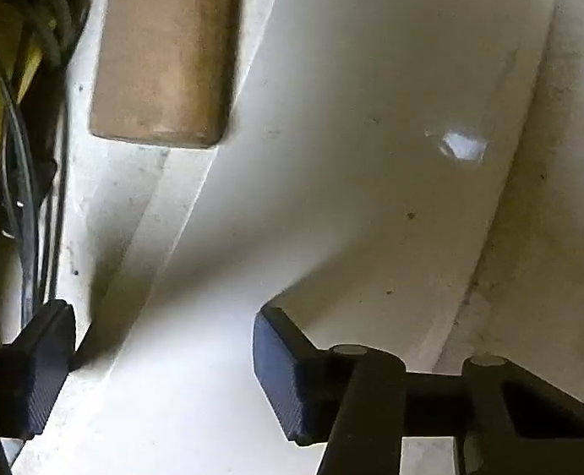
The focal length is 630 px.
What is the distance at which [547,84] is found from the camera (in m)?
0.271

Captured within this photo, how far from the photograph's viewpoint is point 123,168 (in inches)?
6.47

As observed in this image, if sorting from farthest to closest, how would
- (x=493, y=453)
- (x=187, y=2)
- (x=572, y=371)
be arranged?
(x=572, y=371) → (x=187, y=2) → (x=493, y=453)

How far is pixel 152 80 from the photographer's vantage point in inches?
4.75

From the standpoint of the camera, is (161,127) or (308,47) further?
(308,47)

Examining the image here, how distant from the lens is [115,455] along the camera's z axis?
0.162 metres

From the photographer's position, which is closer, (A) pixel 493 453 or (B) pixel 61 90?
(A) pixel 493 453

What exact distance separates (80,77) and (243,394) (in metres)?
0.107

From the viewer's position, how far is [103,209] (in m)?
0.171

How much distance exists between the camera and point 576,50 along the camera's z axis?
26.2 centimetres

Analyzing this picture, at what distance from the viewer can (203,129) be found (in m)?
0.122

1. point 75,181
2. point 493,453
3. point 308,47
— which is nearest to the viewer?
point 493,453

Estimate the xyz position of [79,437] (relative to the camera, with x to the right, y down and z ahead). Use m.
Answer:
(-0.056, 0.056, 0.160)

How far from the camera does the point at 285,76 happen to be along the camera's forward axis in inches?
5.72

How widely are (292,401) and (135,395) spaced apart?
6.4 cm

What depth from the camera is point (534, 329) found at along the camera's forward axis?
0.276 metres

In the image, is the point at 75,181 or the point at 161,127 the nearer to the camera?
the point at 161,127

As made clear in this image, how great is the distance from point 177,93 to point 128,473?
0.351 ft

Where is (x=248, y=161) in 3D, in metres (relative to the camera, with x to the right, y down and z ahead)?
(-0.010, -0.018, 0.149)

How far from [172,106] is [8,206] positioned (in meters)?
0.084

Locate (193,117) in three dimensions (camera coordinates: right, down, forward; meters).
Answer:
(-0.019, -0.023, 0.120)

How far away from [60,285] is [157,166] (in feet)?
0.197

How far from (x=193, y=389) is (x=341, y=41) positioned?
0.097m
